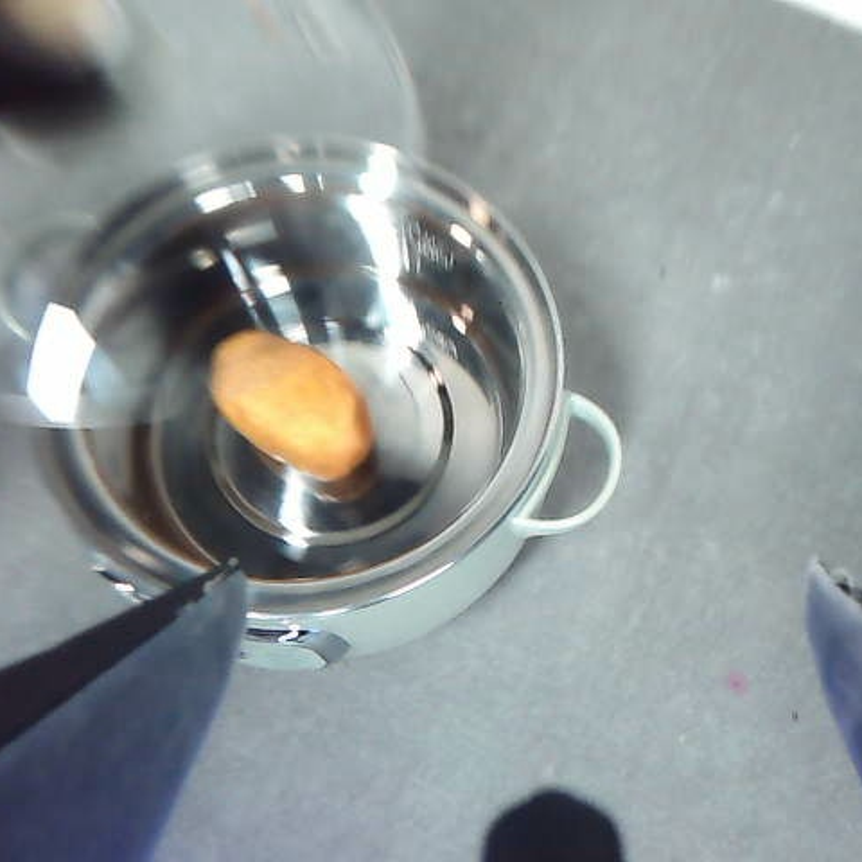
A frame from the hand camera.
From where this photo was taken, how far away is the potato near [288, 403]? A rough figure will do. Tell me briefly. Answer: Along the camera's viewing axis, the potato near [288, 403] is 0.40 m out.
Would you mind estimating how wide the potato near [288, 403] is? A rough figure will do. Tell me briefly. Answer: The potato near [288, 403] has a width of 0.06 m.
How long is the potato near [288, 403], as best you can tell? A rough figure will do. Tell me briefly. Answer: The real-world length of the potato near [288, 403] comes to approximately 0.09 m.
